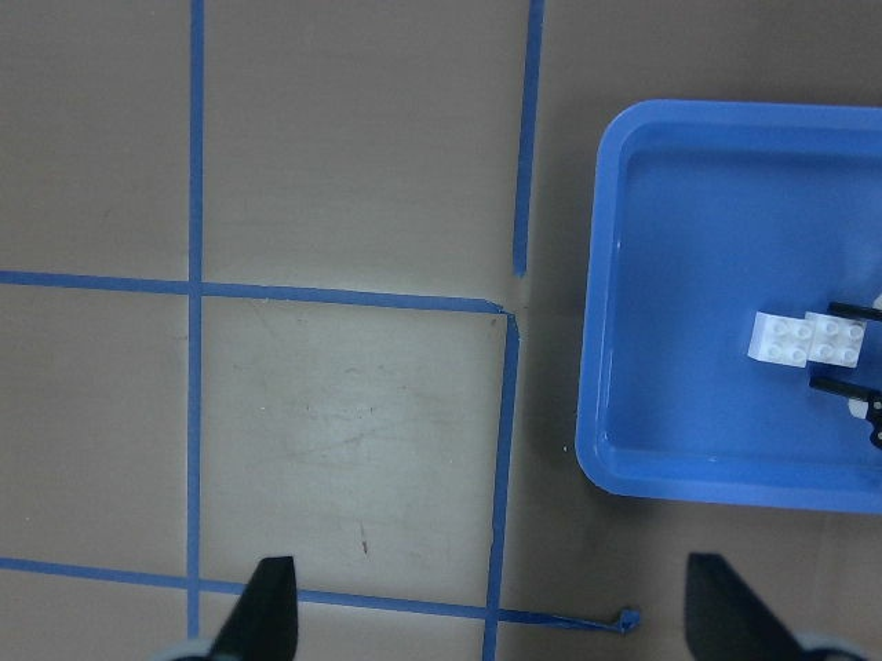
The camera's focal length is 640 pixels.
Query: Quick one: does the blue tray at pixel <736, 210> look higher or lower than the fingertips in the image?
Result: higher
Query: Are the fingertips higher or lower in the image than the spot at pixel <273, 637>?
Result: higher
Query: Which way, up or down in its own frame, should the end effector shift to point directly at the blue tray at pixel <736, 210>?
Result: up
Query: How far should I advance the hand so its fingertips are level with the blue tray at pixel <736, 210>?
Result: 0.298 m
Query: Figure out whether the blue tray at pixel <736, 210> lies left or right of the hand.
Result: right
